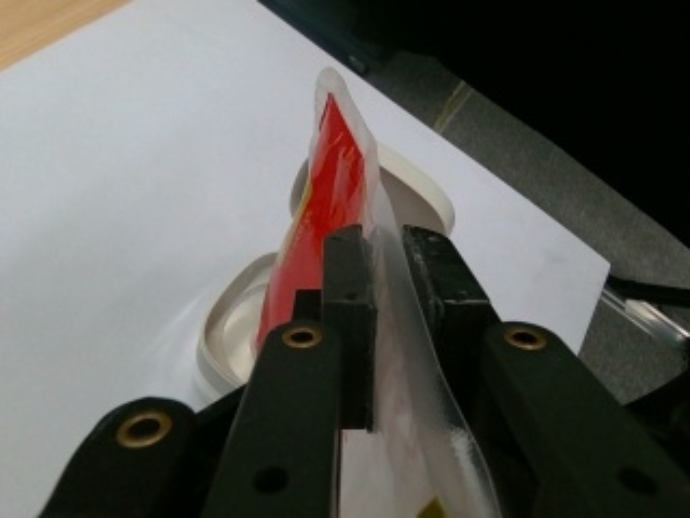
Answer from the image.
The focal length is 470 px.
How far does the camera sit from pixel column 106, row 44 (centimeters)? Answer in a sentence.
I'd estimate 38.8 centimetres.
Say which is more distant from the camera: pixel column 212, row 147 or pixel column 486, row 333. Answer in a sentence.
Pixel column 212, row 147 sits farther back.
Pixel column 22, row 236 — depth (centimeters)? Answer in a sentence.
I'd estimate 30.7 centimetres.
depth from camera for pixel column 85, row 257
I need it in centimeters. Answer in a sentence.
It's roughly 31.3 centimetres from the lens.
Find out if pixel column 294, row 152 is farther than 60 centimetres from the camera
no
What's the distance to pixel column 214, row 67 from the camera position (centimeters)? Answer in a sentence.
The depth is 40.9 centimetres.
